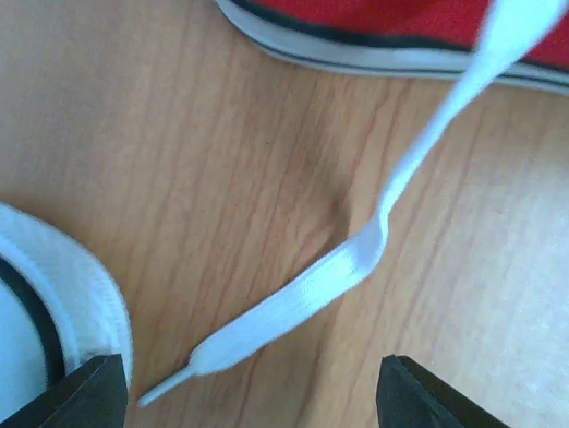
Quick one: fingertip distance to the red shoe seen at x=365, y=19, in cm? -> 7.9 cm
